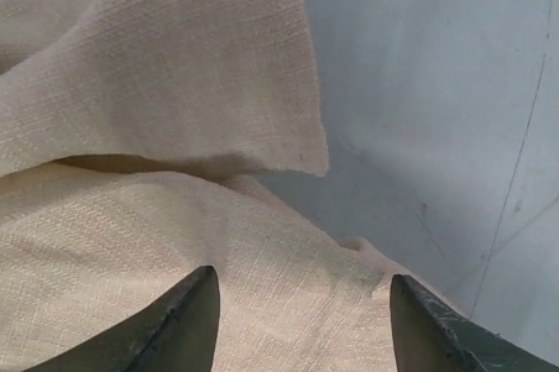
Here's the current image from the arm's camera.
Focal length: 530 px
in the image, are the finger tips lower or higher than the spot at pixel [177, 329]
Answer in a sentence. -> In the image, the finger tips appear higher than the spot at pixel [177, 329].
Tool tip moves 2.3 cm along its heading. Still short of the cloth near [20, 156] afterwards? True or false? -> false
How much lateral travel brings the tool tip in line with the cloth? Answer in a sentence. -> The off-center distance of the cloth from the gripper centerline is 6.5 cm to the left.
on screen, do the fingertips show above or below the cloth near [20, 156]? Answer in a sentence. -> The fingertips appear below the cloth near [20, 156] in the 2D image.
